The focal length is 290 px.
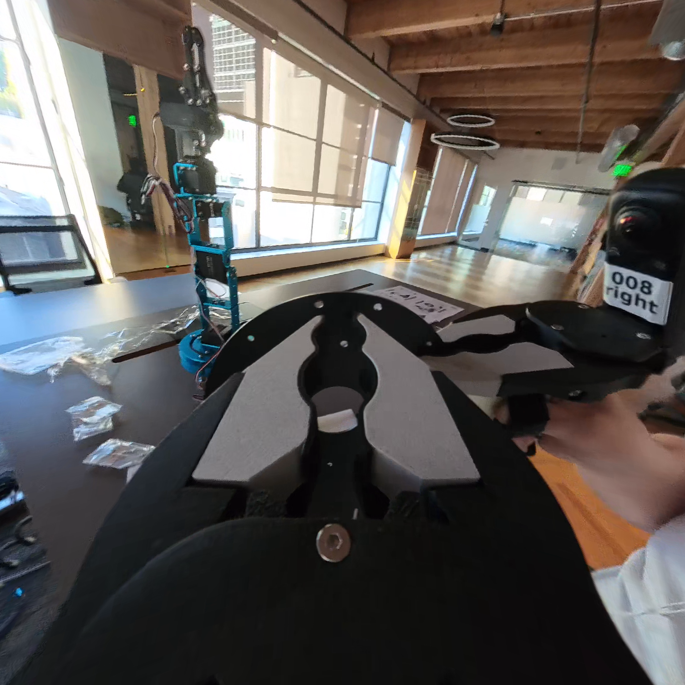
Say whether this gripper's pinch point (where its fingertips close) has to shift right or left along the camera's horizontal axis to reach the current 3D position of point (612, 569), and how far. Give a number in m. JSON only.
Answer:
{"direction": "right", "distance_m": 0.203}

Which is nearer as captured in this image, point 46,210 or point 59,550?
point 59,550

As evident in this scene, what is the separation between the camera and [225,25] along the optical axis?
9.702 feet

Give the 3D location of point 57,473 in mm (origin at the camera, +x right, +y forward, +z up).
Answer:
(-330, 333, -152)

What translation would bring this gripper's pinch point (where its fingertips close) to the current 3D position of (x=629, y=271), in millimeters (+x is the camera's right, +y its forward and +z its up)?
(169, 16, 27)

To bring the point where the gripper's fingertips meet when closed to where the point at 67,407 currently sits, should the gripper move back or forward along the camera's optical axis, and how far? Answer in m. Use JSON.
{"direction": "forward", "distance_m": 0.264}

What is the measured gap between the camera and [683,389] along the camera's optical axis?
227.4cm

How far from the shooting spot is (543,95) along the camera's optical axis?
4638 millimetres

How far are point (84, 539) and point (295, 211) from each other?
5.143 metres

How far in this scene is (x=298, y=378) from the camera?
0.304ft

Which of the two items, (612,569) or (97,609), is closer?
(97,609)

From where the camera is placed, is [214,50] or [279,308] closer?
[279,308]

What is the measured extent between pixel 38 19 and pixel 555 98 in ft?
22.385

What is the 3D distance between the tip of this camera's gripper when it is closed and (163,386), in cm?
45.9

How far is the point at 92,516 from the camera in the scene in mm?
299

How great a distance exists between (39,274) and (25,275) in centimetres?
6.6

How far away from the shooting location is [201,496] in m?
0.061

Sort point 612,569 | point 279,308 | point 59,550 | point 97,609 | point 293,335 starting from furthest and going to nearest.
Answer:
1. point 59,550
2. point 612,569
3. point 279,308
4. point 293,335
5. point 97,609

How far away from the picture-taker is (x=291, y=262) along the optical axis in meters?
4.797

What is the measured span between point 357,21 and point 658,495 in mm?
5527

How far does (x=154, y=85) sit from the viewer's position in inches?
92.56

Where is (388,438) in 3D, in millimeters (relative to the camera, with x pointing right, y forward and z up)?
(12, 73, -24)

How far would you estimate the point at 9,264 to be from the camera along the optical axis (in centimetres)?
171.8

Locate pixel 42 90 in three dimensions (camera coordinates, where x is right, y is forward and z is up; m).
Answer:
(-2.257, 2.166, 1.902)

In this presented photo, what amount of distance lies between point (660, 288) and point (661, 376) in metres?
4.481

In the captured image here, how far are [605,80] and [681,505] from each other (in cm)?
667.4

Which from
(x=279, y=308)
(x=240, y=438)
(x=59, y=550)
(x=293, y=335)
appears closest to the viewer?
(x=240, y=438)
